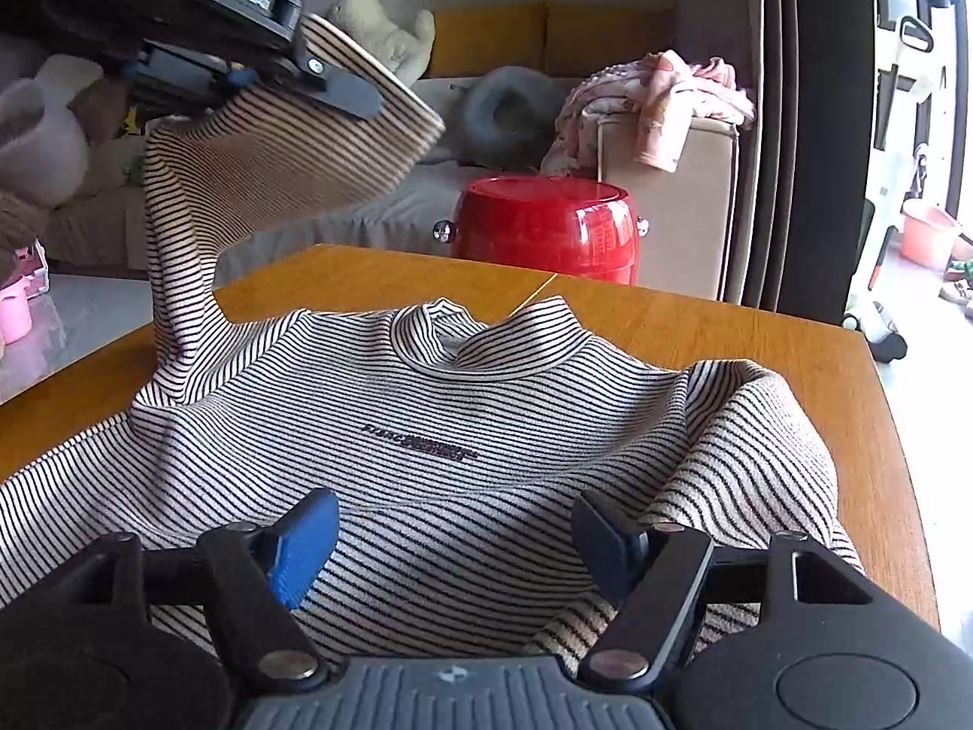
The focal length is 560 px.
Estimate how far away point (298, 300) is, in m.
0.445
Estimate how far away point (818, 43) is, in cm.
91.9
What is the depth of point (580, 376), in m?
0.279
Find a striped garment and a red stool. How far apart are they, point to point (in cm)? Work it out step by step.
Striped garment: at (456, 436), depth ≈ 25.6 cm
Red stool: at (573, 226), depth ≈ 64.9 cm
Gap in the image plane ≈ 24.8 cm
Depth gap = 64.9 − 25.6 = 39.3 cm
Total distance = √(gap in the image plane² + depth gap²) = √(24.8² + 39.3²) = 46.5 cm
